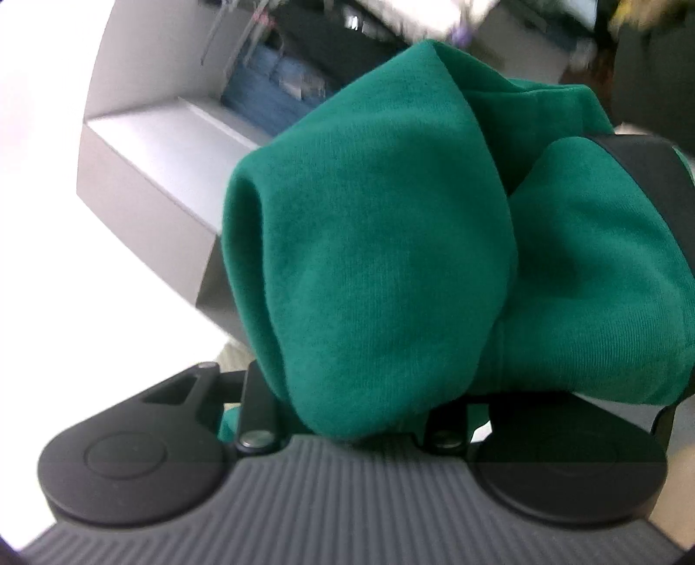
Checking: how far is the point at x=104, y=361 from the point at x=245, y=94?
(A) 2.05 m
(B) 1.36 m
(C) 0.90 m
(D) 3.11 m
A
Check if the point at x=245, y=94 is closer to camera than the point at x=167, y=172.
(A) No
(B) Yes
A
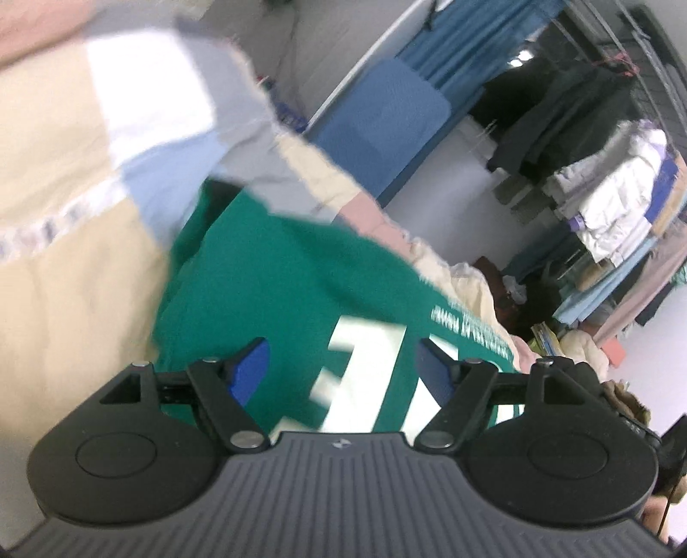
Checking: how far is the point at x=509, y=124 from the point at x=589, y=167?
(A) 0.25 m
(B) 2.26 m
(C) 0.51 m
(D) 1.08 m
C
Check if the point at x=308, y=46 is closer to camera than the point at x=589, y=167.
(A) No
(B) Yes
B
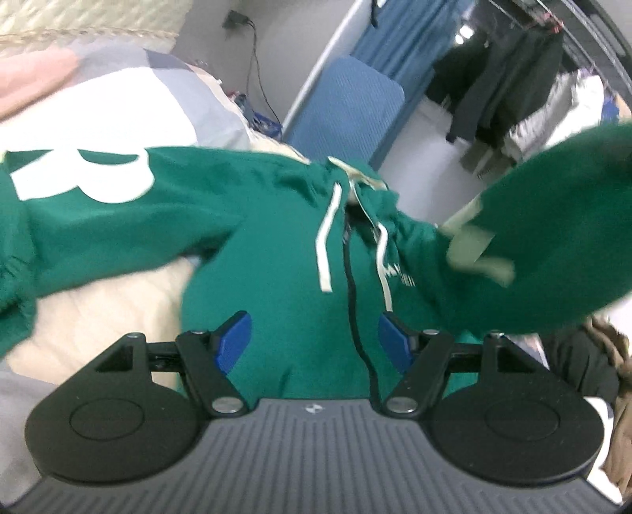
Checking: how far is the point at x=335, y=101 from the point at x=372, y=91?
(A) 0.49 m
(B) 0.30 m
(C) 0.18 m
C
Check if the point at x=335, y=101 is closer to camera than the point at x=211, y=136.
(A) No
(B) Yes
A
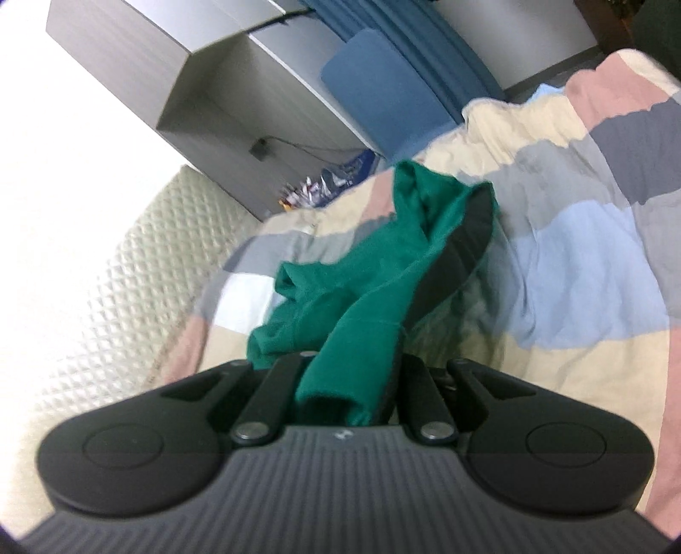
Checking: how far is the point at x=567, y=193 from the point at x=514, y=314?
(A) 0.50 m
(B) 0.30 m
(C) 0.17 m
C
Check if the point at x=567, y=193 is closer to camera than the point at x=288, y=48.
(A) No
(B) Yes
B
